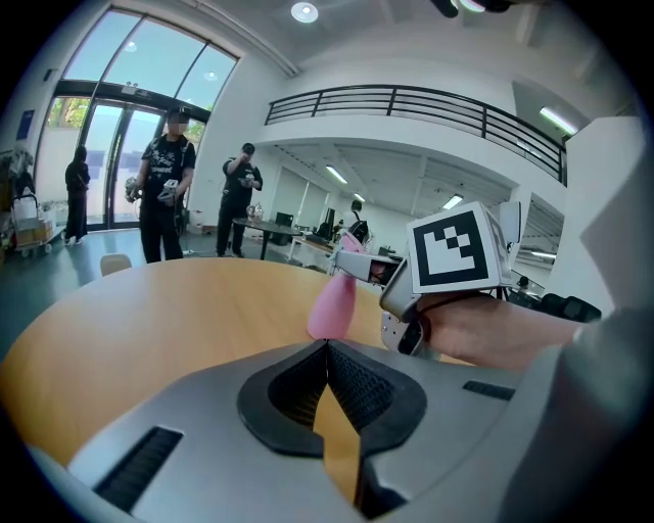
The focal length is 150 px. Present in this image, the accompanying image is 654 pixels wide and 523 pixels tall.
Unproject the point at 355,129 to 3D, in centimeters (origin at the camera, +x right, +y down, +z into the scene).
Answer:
(36.2, -176.7, 158.4)

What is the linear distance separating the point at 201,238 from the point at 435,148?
11.514 feet

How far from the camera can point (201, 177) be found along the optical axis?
206.6cm

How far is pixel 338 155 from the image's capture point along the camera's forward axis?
8.358 ft

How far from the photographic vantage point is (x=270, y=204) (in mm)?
3596

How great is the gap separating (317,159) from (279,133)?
121.8 centimetres

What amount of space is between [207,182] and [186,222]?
2.701 feet

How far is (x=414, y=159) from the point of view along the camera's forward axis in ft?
5.960

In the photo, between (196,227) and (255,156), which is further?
(255,156)

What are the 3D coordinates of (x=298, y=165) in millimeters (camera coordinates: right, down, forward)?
(-763, -2739, 3736)

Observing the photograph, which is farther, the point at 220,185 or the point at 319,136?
the point at 220,185

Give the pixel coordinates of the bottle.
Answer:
(332, 306)

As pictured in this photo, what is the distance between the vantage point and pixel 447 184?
6.672ft

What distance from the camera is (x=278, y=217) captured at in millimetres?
3708

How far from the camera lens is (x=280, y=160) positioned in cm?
322.6

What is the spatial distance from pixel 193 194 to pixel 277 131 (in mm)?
1858

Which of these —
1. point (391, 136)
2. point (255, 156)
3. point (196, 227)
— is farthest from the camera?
point (255, 156)

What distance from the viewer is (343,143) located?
1848 mm
